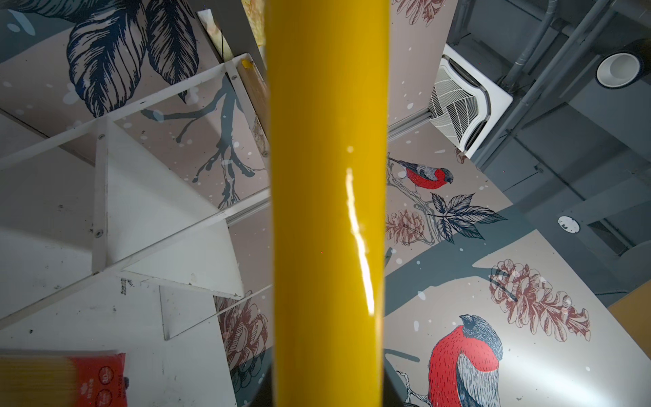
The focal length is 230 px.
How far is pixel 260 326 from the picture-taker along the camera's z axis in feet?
2.249

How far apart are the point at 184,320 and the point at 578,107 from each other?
2.487m

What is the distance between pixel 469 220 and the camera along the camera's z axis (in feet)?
2.341

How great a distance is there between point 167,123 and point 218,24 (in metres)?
0.321

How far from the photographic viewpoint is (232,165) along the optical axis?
0.686 metres

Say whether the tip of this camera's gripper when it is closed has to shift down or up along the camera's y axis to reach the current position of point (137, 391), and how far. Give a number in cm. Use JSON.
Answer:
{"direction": "down", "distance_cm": 22.4}

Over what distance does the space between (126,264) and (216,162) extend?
48.5 cm

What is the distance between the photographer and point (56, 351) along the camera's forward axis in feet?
0.913

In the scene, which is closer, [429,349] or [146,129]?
[146,129]

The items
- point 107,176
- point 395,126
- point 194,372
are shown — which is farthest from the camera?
point 395,126

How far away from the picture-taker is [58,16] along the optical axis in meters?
0.325

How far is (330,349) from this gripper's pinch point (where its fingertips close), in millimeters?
43

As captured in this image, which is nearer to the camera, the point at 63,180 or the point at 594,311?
the point at 63,180

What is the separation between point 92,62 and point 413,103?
862 millimetres

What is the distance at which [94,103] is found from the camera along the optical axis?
1.376 feet

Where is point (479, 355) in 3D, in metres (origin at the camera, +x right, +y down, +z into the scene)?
(0.398, 0.375, 0.585)

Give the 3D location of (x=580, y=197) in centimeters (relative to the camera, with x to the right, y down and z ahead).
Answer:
(261.3, -1.0, 232.9)

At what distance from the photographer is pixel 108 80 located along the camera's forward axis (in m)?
0.404

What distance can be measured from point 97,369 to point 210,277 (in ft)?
0.496

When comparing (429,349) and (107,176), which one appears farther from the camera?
(429,349)

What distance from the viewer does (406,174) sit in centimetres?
81.2

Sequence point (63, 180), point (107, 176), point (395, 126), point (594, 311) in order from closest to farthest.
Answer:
point (107, 176), point (63, 180), point (594, 311), point (395, 126)

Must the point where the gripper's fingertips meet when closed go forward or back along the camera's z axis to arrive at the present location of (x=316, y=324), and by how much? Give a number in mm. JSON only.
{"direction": "back", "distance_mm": 39}

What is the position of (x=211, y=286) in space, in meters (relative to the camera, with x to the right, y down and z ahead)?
(-0.174, 0.128, 0.355)

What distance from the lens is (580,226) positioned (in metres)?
1.817

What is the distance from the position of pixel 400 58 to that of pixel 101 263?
763mm

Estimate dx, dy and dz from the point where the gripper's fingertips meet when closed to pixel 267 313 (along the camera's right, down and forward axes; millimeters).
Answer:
(-171, 277, 602)
